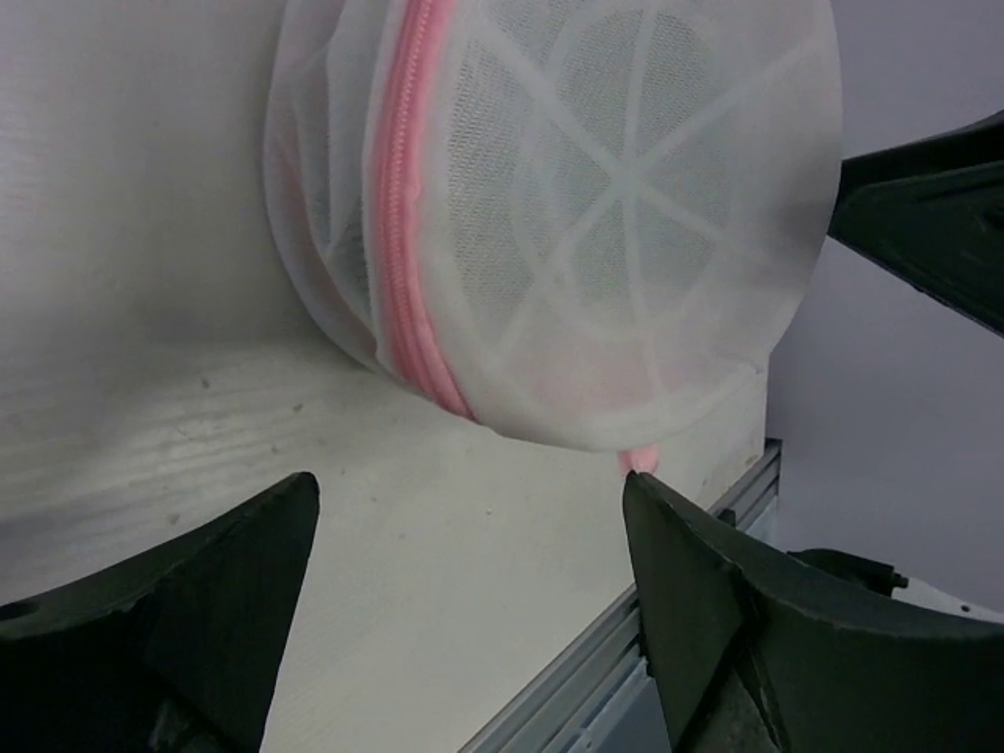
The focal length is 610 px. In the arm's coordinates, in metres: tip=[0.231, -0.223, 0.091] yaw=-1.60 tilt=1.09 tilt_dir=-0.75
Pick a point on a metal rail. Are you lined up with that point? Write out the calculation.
Metal rail: pixel (628, 667)
Where the gripper would land if lowered straight down: (280, 436)
Offset right in the picture ≈ 0.275 m
Offset up in the picture ≈ -0.218 m
Picture right, in the arm's axes = (cos(yaw), sin(yaw)) = (cos(-1.60), sin(-1.60)) = (-0.029, -1.000)
Picture up, in the arm's axes = (-sin(yaw), cos(yaw)) = (1.000, -0.029)
Move = offset right × picture right + offset up × picture up = 0.275 × (-0.029, -1.000) + (-0.218) × (1.000, -0.029) = (-0.226, -0.269) m
Target = tip + move = (0.231, -0.223) + (-0.226, -0.269) = (0.005, -0.492) m
Length of the move = √((-0.226)² + (-0.269)²) = 0.351 m
Lined up (within 0.02 m)? 0.351 ≥ 0.02, so no
